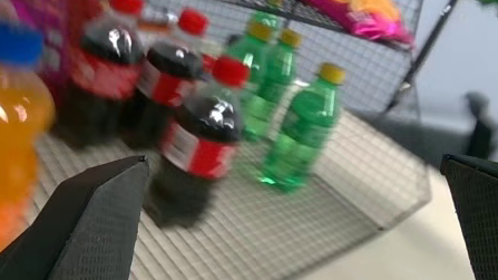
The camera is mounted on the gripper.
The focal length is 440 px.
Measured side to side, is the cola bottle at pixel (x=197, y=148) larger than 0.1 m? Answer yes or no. No.
